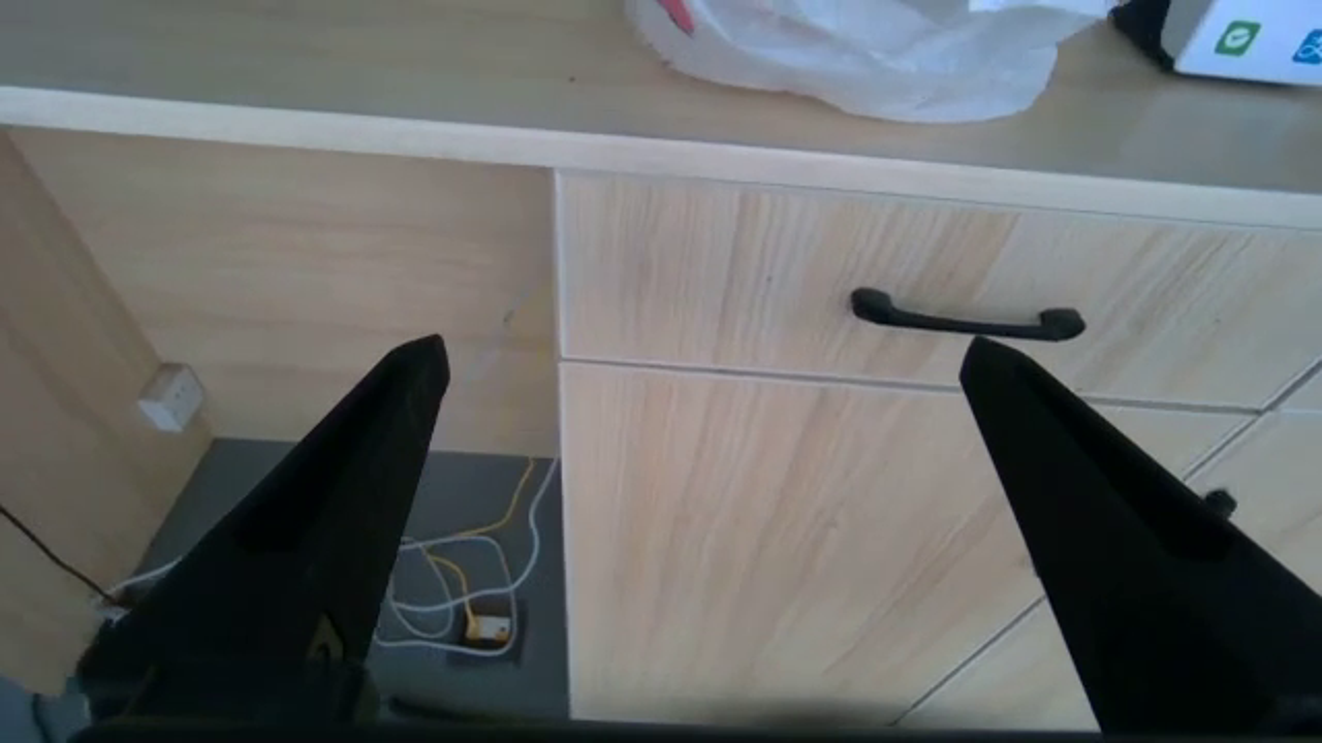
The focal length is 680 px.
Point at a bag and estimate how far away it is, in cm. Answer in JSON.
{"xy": [911, 60], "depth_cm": 26.2}
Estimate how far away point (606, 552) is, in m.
0.59
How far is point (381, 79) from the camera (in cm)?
32.3
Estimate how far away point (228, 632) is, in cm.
6.9
